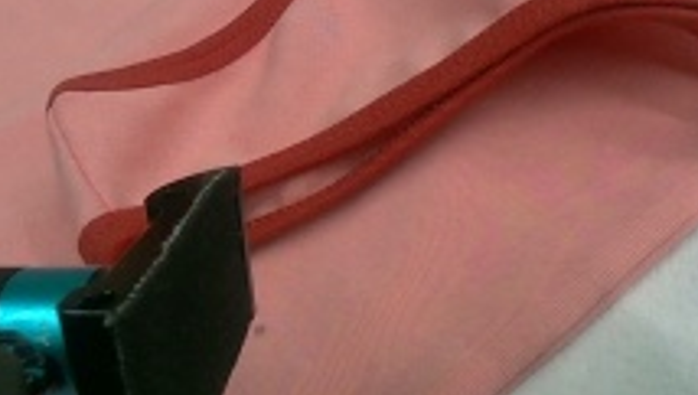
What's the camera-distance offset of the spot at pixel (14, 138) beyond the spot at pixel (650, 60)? ~5.3 cm
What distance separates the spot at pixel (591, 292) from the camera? ~12.8 cm
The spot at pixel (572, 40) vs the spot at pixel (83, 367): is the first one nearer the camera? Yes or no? no
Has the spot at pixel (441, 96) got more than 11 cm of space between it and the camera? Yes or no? yes
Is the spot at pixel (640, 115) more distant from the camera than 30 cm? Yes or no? no
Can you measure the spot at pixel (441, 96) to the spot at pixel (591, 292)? ~5.2 cm
